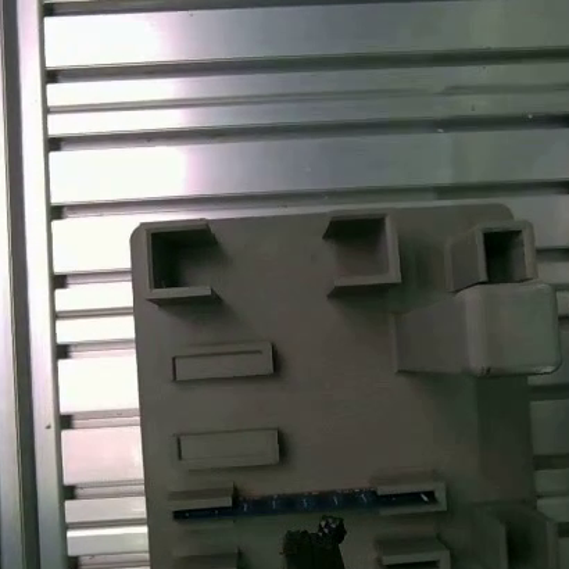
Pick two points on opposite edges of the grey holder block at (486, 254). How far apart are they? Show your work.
Real size: about 4.6 cm
Edge pixels: (446, 260), (534, 247)
Apparent size = sqrt((534 - 446)^2 + (260 - 247)^2) = 89 px
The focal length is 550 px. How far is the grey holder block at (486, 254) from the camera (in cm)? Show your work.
Depth = focal length * real size / apparent size = 550 * 4.6 / 89 = 28.4 cm
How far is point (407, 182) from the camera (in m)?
0.315
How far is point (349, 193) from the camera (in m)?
0.315
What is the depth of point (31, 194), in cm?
31.1
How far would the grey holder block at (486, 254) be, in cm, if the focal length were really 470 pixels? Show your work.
Depth = focal length * real size / apparent size = 470 * 4.6 / 89 = 24.3 cm
